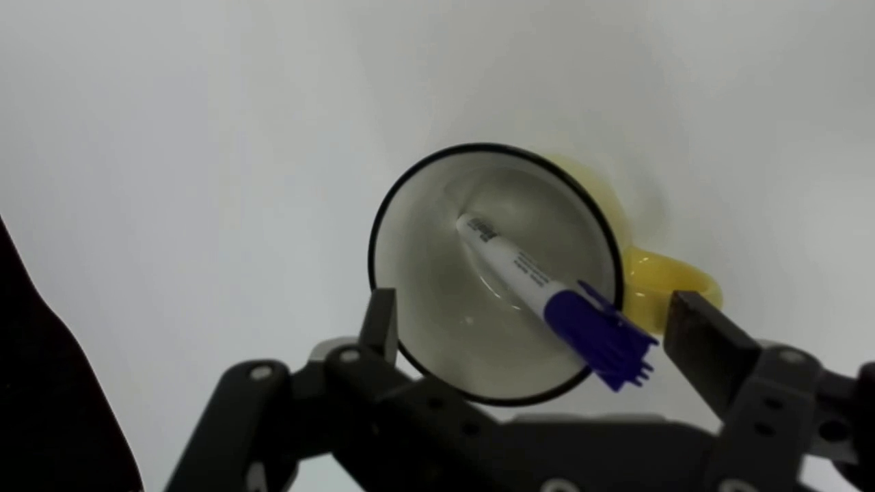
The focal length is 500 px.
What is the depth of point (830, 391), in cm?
11.2
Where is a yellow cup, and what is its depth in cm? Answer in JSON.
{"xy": [657, 275], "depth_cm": 20.9}
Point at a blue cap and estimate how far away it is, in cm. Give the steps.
Location: (612, 344)
Edge pixels: (557, 293), (647, 377)
Size in pixels = √((647 − 557)² + (377 − 293)²) = 123 px
Physical size ≈ 3.9 cm
Depth = focal length × physical size ÷ size in pixels = 500 × 3.9 ÷ 123 = 15.9 cm
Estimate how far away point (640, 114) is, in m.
0.23
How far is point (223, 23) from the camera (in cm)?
31.5
